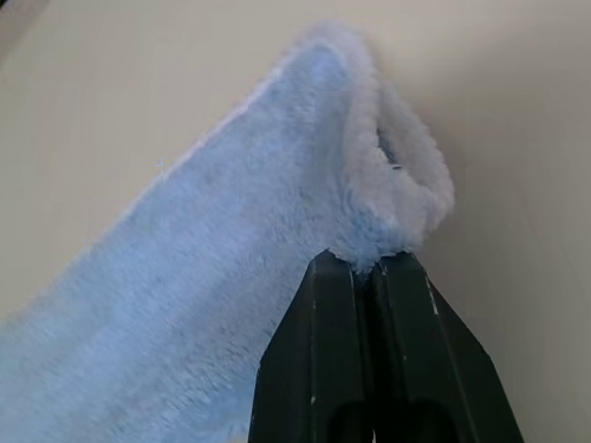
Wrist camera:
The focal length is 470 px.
(1) farther from camera: the surface at (275, 210) or the surface at (342, 320)? Use a full sentence.
Solution: Of the surface at (275, 210) and the surface at (342, 320), the one with the larger depth is the surface at (275, 210).
(2) farther from camera: the surface at (75, 373) or the surface at (409, 235)? Use a full sentence.
Solution: Of the surface at (75, 373) and the surface at (409, 235), the one with the larger depth is the surface at (75, 373).
(3) farther from camera: the surface at (333, 251) or the surface at (552, 46)? Use a full sentence.
Solution: Of the surface at (333, 251) and the surface at (552, 46), the one with the larger depth is the surface at (552, 46).
(4) Estimate the camera's range to the surface at (396, 222). (in centimeters) Round it. Use a full sentence.
Solution: The distance between the camera and the surface at (396, 222) comes out to 8 centimetres.
(5) If you stretched a string from the surface at (275, 210) straight to the surface at (409, 235), how long would it be (centimeters)? Round it. Use a full sentence.
Solution: A string stretched from the surface at (275, 210) to the surface at (409, 235) would measure 5 centimetres.
(6) how far is the surface at (342, 320) from the surface at (552, 46) in real life
(in centimeters) Round it. Use a full sentence.
Solution: The distance separating the surface at (552, 46) and the surface at (342, 320) is roughly 9 centimetres.
